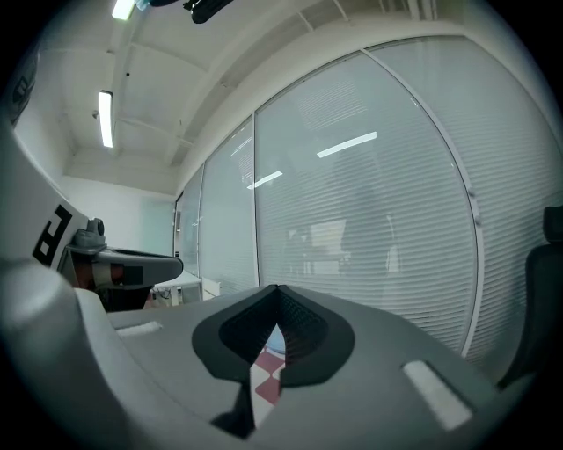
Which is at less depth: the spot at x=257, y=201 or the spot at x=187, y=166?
the spot at x=257, y=201

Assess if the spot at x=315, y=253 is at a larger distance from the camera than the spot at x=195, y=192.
no

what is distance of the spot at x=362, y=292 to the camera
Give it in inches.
17.6 inches

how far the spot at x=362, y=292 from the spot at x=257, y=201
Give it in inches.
29.9 inches

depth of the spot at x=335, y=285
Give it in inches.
20.5 inches

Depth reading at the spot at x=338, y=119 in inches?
22.0 inches

